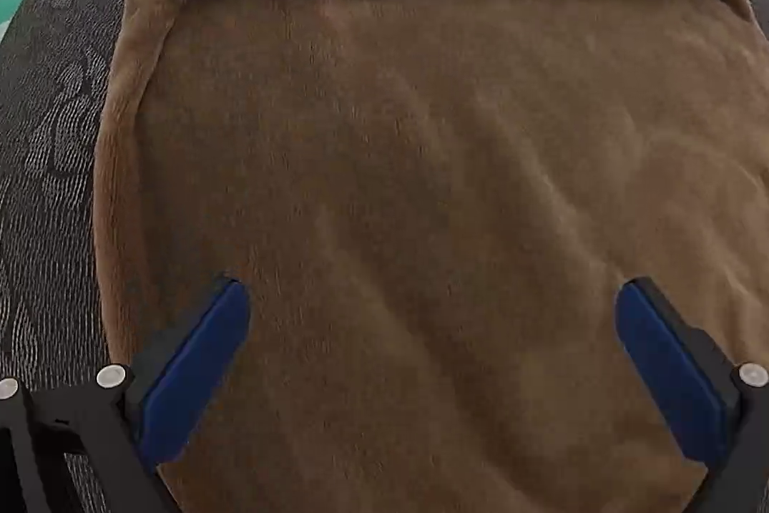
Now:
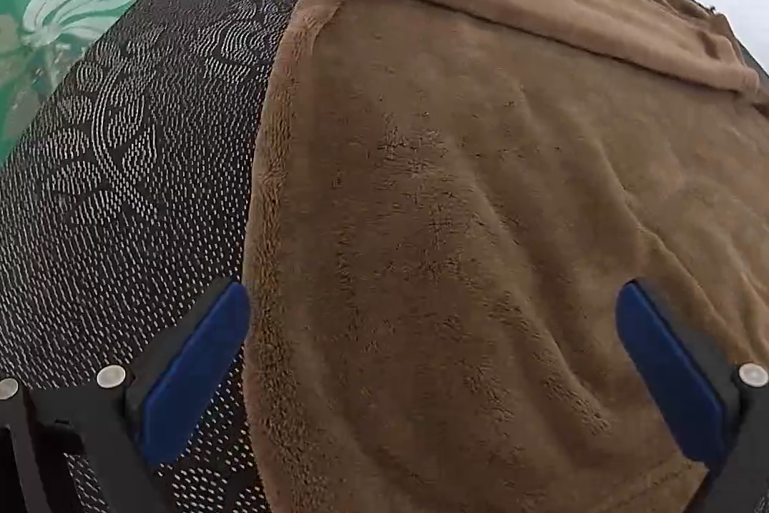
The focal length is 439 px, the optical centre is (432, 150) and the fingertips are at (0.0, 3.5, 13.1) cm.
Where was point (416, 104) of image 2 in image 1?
[274, 156]
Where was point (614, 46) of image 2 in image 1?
out of view
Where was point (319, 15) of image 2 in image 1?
[135, 77]
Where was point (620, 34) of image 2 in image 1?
out of view
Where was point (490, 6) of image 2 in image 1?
out of view
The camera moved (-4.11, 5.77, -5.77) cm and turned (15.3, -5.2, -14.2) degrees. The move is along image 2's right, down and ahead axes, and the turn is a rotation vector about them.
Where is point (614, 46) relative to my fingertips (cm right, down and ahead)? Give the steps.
In image 1: out of view, so can't triangulate
Depth ≈ 30.4 cm
Right of the camera ≈ 13.7 cm
Down from the camera ≈ -7.8 cm
From the fingertips = (right, down, depth) - fingertips = (13.7, -7.8, 30.4) - (0.0, 3.5, 13.1) = (13.7, -11.3, 17.3) cm
Between the fingers? no
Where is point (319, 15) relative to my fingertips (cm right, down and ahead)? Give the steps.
In image 1: (135, 77)
Lens distortion: too large to triangulate
Depth ≈ 23.0 cm
Right of the camera ≈ -6.3 cm
Down from the camera ≈ -7.5 cm
From the fingertips = (right, down, depth) - fingertips = (-6.3, -7.5, 23.0) - (0.0, 3.5, 13.1) = (-6.3, -11.0, 9.9) cm
Between the fingers? no
